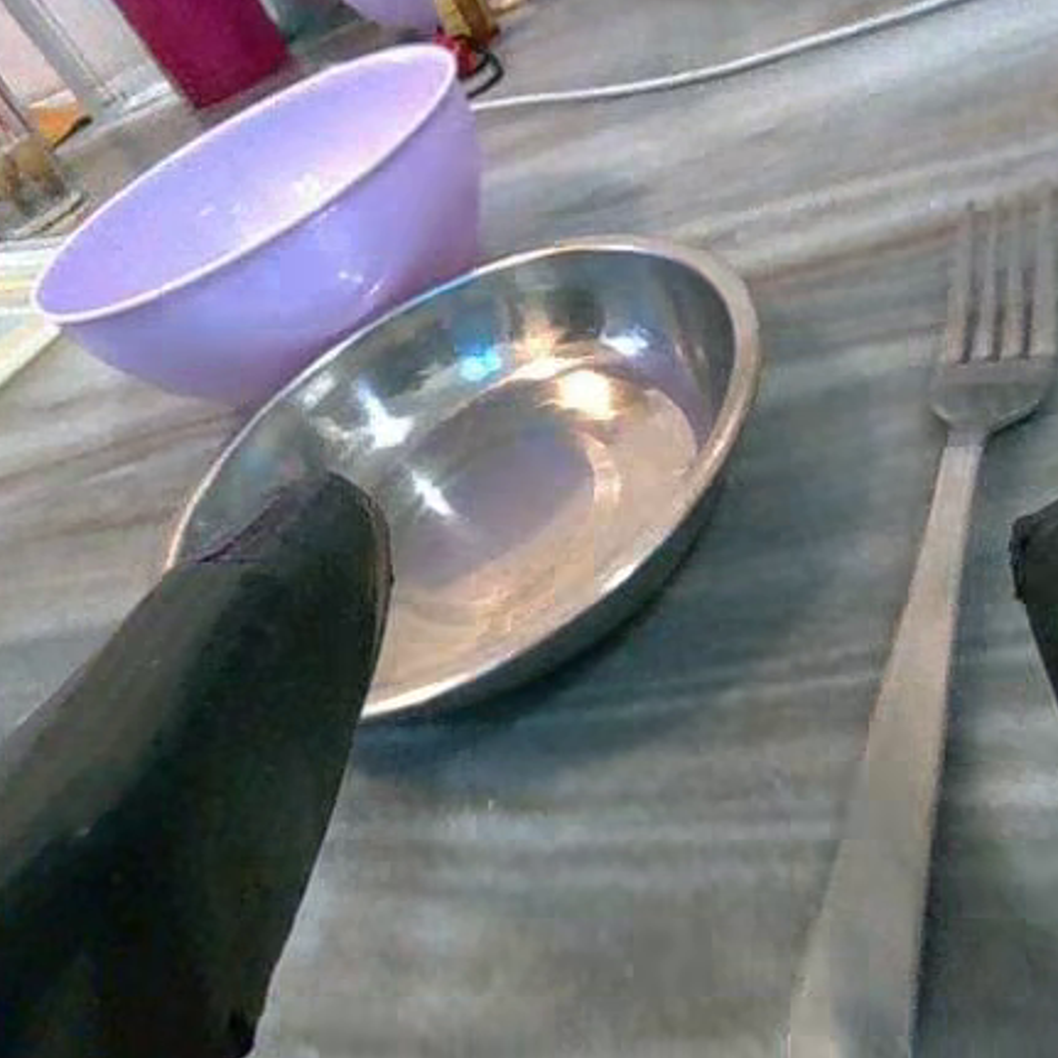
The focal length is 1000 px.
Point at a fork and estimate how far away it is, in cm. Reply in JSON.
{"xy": [855, 1007], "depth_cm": 12.3}
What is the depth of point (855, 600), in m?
0.171
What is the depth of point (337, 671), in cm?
8.5
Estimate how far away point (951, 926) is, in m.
0.128
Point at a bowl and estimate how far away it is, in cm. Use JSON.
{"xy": [325, 204], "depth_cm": 23.8}
